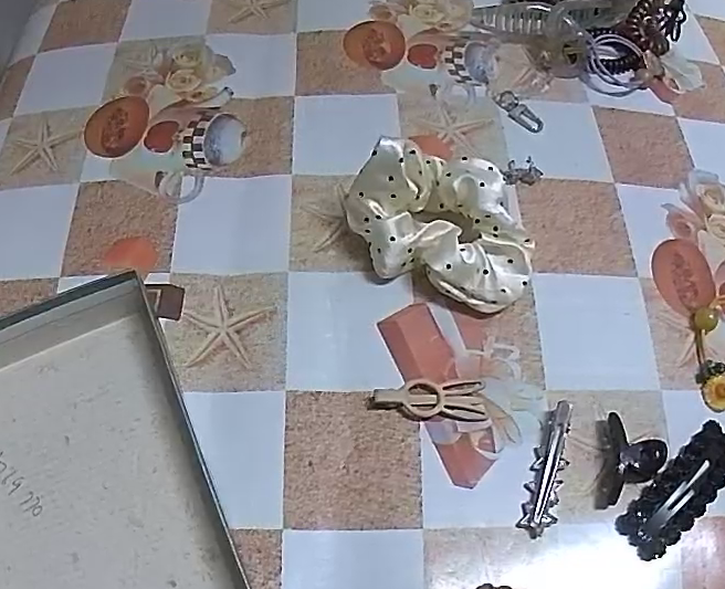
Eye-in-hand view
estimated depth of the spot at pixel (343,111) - 0.415 m
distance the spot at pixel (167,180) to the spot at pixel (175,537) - 0.206 m
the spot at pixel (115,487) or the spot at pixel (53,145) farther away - The spot at pixel (53,145)
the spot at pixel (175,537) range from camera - 0.281 m
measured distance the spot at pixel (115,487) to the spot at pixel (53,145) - 0.232 m
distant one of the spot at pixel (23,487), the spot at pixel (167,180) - The spot at pixel (167,180)
